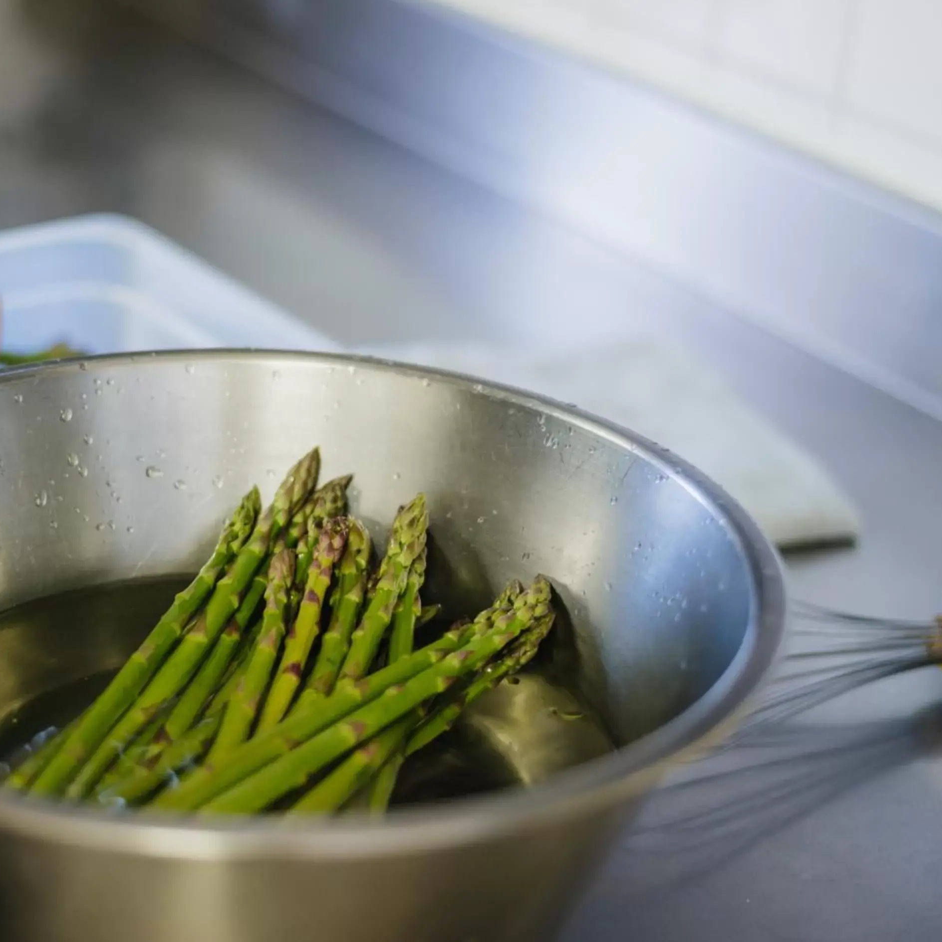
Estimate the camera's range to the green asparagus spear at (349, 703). It's about 89.2cm away.
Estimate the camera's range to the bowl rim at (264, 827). It's about 73.4cm away.
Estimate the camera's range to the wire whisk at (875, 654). It's about 110.5cm away.
